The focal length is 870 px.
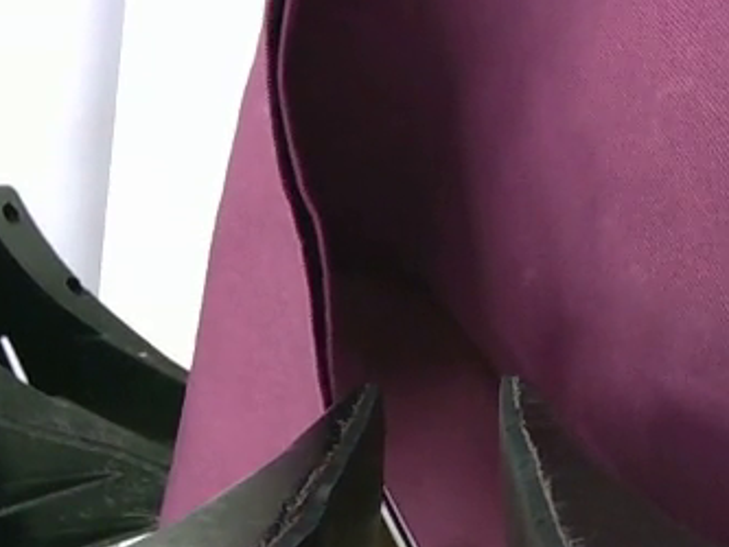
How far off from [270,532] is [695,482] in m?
0.080

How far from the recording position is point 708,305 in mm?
130

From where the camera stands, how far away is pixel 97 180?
683 mm

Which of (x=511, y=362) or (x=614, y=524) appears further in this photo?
(x=511, y=362)

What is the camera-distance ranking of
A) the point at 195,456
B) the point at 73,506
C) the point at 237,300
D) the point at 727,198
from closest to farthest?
the point at 727,198 → the point at 237,300 → the point at 195,456 → the point at 73,506

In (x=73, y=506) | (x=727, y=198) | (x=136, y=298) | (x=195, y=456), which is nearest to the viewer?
(x=727, y=198)

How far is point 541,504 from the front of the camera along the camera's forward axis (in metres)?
0.088

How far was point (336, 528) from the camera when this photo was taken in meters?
0.099

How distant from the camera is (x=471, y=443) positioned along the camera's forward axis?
0.567ft

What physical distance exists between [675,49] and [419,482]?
0.300 ft

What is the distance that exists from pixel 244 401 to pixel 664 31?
12.4 cm

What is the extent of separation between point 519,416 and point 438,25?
98 millimetres

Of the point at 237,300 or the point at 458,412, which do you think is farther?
the point at 237,300

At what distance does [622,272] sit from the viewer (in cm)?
14.7

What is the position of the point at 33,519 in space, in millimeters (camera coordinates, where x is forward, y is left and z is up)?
(276, 100, -75)

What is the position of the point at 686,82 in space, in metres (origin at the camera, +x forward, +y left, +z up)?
(0.132, -0.051, 0.030)

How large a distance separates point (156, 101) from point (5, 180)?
18.5cm

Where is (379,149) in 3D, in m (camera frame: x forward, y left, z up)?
(0.197, -0.004, 0.028)

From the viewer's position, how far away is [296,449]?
0.358ft

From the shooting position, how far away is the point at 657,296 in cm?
14.0

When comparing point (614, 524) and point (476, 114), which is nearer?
point (614, 524)

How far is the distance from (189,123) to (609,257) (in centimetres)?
35.1

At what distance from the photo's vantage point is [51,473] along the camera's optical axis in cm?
27.1
